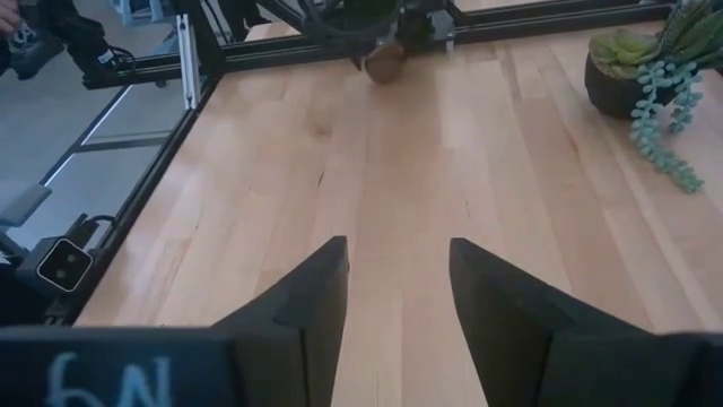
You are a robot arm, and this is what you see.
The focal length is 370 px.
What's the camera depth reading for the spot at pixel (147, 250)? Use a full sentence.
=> The camera is separated from the spot at pixel (147, 250) by 15.8in.
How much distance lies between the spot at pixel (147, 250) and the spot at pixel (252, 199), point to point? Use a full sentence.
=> The estimated distance from the spot at pixel (252, 199) to the spot at pixel (147, 250) is 4.9in.
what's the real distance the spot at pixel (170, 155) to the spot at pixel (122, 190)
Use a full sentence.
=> In the real scene, the spot at pixel (170, 155) and the spot at pixel (122, 190) are separated by 56.1in, point to point.
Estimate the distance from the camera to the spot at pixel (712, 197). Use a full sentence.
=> In this image, the depth of the spot at pixel (712, 197) is roughly 12.8in.
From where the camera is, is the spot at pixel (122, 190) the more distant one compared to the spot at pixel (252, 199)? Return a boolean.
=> True
